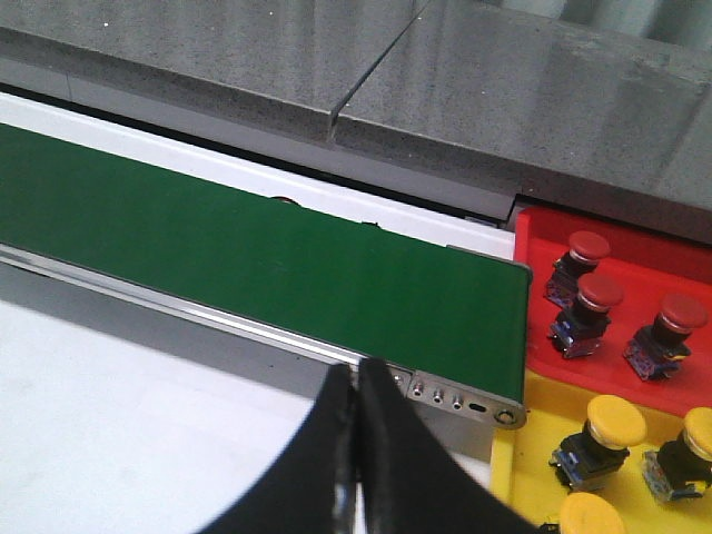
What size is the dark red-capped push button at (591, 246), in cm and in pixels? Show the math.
Actual size ≈ 3.5 cm
Edge pixels: (570, 246), (610, 246)
Size in pixels = 610 − 570 = 40 px
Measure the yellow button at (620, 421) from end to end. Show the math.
Actual size ≈ 3.6 cm
Edge pixels: (589, 421), (644, 421)
Size in pixels = 644 − 589 = 55 px
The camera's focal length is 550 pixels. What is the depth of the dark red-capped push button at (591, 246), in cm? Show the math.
Distance from the camera = focal length × actual size / size in pixels = 550 × 3.5 / 40 = 48.1 cm
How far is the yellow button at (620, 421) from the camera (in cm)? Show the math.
Distance from the camera = focal length × actual size / size in pixels = 550 × 3.6 / 55 = 36.0 cm
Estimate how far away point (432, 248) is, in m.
0.49
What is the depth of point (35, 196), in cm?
48.3
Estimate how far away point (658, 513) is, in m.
0.40
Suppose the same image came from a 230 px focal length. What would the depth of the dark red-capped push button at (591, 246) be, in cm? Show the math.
Distance from the camera = focal length × actual size / size in pixels = 230 × 3.5 / 40 = 20.1 cm
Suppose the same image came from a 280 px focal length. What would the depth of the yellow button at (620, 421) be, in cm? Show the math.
Distance from the camera = focal length × actual size / size in pixels = 280 × 3.6 / 55 = 18.3 cm
